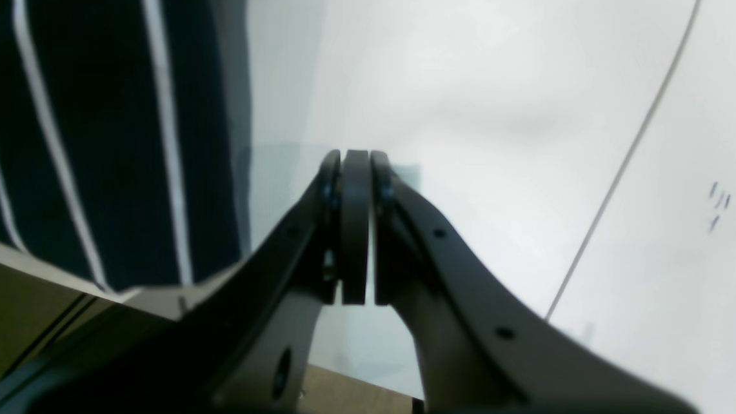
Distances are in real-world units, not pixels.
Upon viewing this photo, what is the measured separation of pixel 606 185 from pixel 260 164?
0.132m

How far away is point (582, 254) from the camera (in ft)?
0.456

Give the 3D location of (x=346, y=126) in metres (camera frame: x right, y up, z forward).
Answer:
(-0.008, 0.031, 0.135)

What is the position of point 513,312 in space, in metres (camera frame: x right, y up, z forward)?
(0.025, -0.018, 0.062)

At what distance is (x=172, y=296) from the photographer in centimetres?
16.9

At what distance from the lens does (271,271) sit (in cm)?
7.0

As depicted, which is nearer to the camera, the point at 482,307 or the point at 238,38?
the point at 482,307

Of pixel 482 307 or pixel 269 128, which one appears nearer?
pixel 482 307

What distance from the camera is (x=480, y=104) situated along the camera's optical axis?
0.127 m

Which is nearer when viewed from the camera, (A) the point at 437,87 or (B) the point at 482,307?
(B) the point at 482,307

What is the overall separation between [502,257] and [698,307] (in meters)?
0.079

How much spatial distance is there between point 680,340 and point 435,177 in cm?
12.2

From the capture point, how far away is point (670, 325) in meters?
0.143

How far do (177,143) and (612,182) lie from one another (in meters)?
0.168

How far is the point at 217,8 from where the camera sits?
12.7 centimetres

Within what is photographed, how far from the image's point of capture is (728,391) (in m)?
0.149

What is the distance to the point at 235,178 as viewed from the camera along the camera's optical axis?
5.78 inches

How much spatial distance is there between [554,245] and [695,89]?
6.8 centimetres

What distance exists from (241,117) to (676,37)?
0.152 m

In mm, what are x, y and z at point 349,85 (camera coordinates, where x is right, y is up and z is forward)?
(-7, 45, 130)

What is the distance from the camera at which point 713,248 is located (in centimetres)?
13.3
